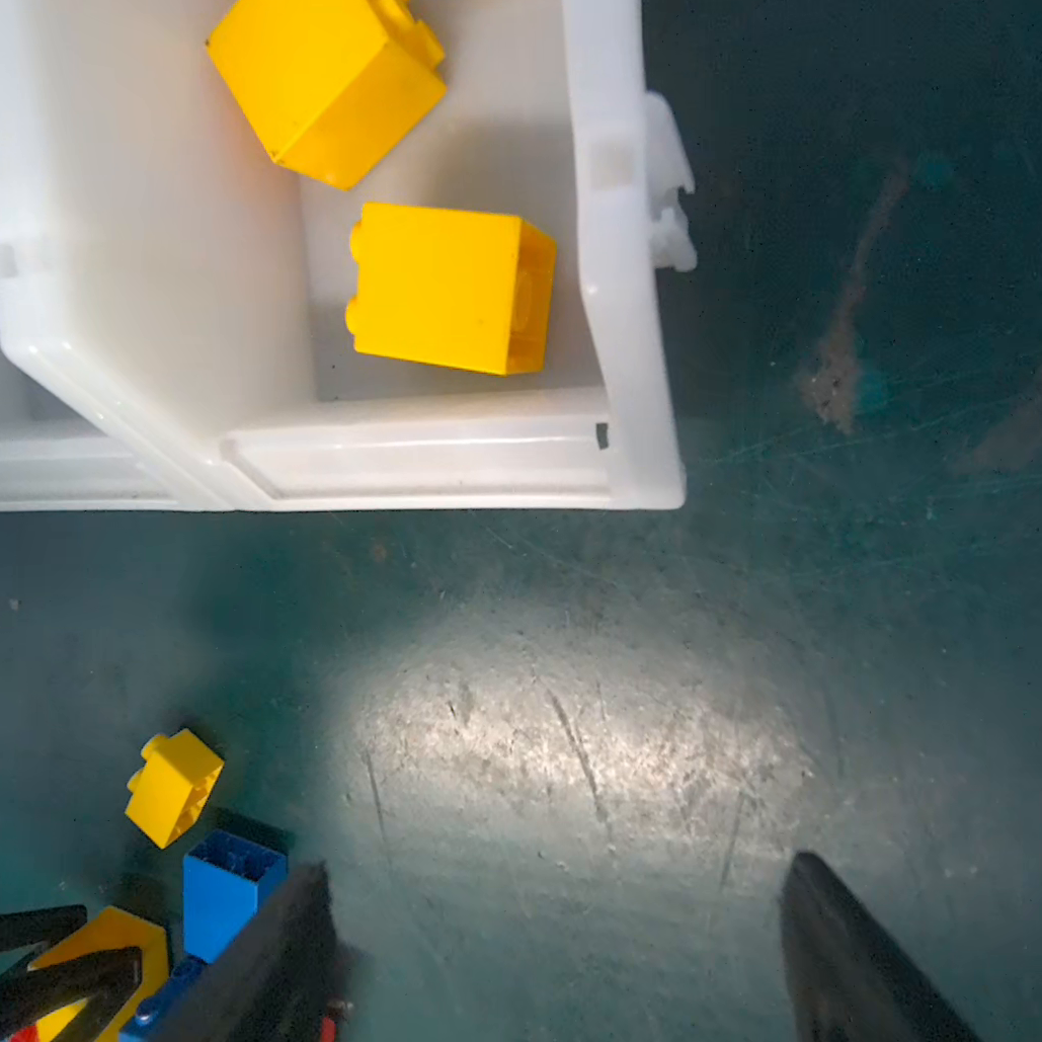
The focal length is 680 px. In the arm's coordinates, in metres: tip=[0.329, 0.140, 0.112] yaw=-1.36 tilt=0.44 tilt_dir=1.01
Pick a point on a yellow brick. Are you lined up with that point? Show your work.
Yellow brick: at (168, 786)
Where the gripper would land: (648, 650)
Error right in the image ~ -0.163 m
Error up in the image ~ -0.059 m
Image right, in the arm's axes = (cos(yaw), sin(yaw)) = (cos(-1.36), sin(-1.36)) = (0.209, -0.978)
Image up, in the arm's axes = (-sin(yaw), cos(yaw)) = (0.978, 0.209)
Move = error right * image right + error up * image up = -0.163 * (0.209, -0.978) + (-0.059) * (0.978, 0.209) = (-0.092, 0.147) m
Target = tip + move = (0.329, 0.140) + (-0.092, 0.147) = (0.237, 0.287) m
Distance to move = sqrt((-0.092)**2 + 0.147**2) = 0.173 m
Lined up (within 0.02 m)? 0.173 >= 0.02, so no
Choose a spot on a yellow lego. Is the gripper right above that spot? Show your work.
Yellow lego: at (452, 296)
Where the gripper would land: (648, 650)
Error right in the image ~ -0.041 m
Error up in the image ~ 0.086 m
Image right, in the arm's axes = (cos(yaw), sin(yaw)) = (cos(-1.36), sin(-1.36)) = (0.209, -0.978)
Image up, in the arm's axes = (-sin(yaw), cos(yaw)) = (0.978, 0.209)
Move = error right * image right + error up * image up = -0.041 * (0.209, -0.978) + 0.086 * (0.978, 0.209) = (0.076, 0.058) m
Target = tip + move = (0.329, 0.140) + (0.076, 0.058) = (0.405, 0.198) m
Distance to move = sqrt(0.076**2 + 0.058**2) = 0.096 m
Lined up (within 0.02 m)? 0.096 >= 0.02, so no
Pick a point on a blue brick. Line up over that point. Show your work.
Blue brick: at (236, 870)
Where the gripper would land: (648, 650)
Error right in the image ~ -0.139 m
Error up in the image ~ -0.087 m
Image right, in the arm's axes = (cos(yaw), sin(yaw)) = (cos(-1.36), sin(-1.36)) = (0.209, -0.978)
Image up, in the arm's axes = (-sin(yaw), cos(yaw)) = (0.978, 0.209)
Move = error right * image right + error up * image up = -0.139 * (0.209, -0.978) + (-0.087) * (0.978, 0.209) = (-0.114, 0.118) m
Target = tip + move = (0.329, 0.140) + (-0.114, 0.118) = (0.215, 0.258) m
Distance to move = sqrt((-0.114)**2 + 0.118**2) = 0.164 m
Lined up before the move (within 0.02 m)? 0.164 >= 0.02, so no
